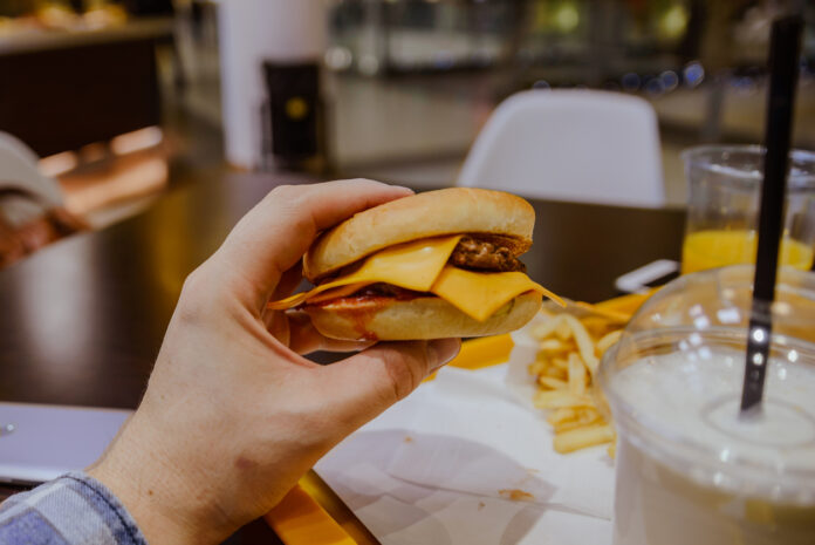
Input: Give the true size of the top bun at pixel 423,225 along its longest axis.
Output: close to 89 mm
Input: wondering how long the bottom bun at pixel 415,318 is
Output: My estimate is 89 mm.
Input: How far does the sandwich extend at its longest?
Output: It measures roughly 104 mm.
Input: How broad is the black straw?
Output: I'd say 7 mm.
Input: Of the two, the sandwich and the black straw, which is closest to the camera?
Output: The closer one is the black straw.
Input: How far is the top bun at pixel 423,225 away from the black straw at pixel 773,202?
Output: Close to 132 mm.
